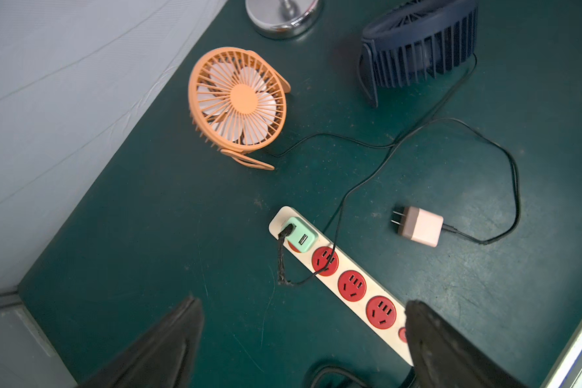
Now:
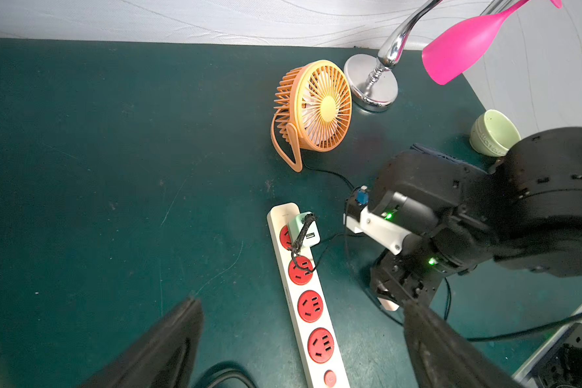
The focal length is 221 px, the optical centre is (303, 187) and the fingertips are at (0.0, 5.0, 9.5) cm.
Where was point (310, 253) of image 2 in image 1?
[325, 239]
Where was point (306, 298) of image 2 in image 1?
[344, 281]
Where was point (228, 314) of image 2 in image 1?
[294, 327]
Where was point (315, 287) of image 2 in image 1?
[347, 266]
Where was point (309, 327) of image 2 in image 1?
[361, 304]
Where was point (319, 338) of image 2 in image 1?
[376, 308]
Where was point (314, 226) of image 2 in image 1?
[299, 230]
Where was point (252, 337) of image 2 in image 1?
[323, 334]
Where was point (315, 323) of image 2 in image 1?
[365, 297]
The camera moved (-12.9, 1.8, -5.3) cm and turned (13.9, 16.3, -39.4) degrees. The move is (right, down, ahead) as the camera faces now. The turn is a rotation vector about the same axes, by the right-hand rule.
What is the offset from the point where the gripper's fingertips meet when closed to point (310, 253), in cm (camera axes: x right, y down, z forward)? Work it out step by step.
In image 1: (325, 239)
Lens distortion: small
Corrected for the turn = (325, 239) rotated by (-13.9, -16.3, 39.4) degrees = (202, 279)
Parallax in x = 202 - 310 = -108 px
Pixels from centre = 202 - 303 = -101 px
Depth = (focal length · move right - pixels from centre · move ahead) / parallax = (221 · (-12.9) - (-101) · (-5.3)) / (-108) = (-2850.9 - 535.3) / (-108) = -3386.2 / (-108) = 31.4 cm
Right of the camera ≈ 1.0 cm
Down from the camera ≈ 8.8 cm
From the fingertips = (right, down, depth) - fingertips = (1.0, 8.8, 31.4) - (0.0, 5.0, 9.5) = (1.0, 3.8, 21.9) cm
Would the fingertips close on that exact spot? no
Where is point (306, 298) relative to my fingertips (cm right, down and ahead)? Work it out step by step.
In image 1: (344, 281)
Lens distortion: small
Corrected for the turn = (344, 281) rotated by (-13.9, -16.3, 39.4) degrees = (184, 337)
Parallax in x = 184 - 306 = -122 px
Pixels from centre = 184 - 303 = -119 px
Depth = (focal length · move right - pixels from centre · move ahead) / parallax = (221 · (-12.9) - (-119) · (-5.3)) / (-122) = (-2850.9 - 630.7) / (-122) = -3481.6 / (-122) = 28.5 cm
Right of the camera ≈ 0.3 cm
Down from the camera ≈ 13.4 cm
From the fingertips = (right, down, depth) - fingertips = (0.3, 13.4, 28.5) - (0.0, 5.0, 9.5) = (0.3, 8.4, 19.0) cm
Would the fingertips close on that exact spot? no
